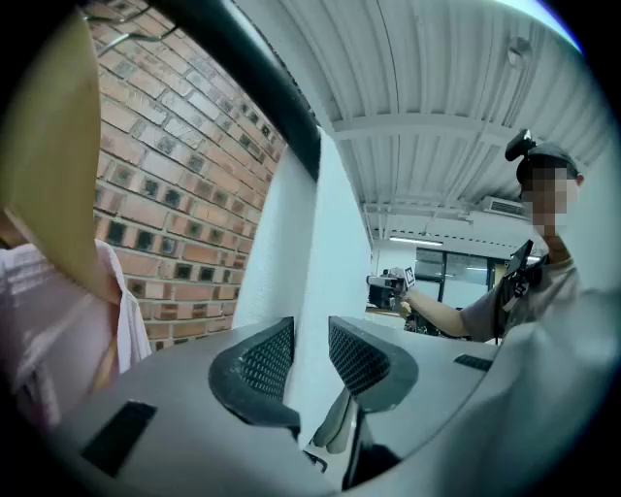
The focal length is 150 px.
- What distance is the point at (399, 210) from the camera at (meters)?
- Maybe 2.30 m.
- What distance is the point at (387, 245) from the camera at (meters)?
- Maybe 3.79 m.
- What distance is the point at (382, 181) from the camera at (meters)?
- Maybe 1.97 m.
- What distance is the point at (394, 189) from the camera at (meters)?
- Maybe 2.07 m.
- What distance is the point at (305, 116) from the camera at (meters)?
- Maybe 0.07 m.
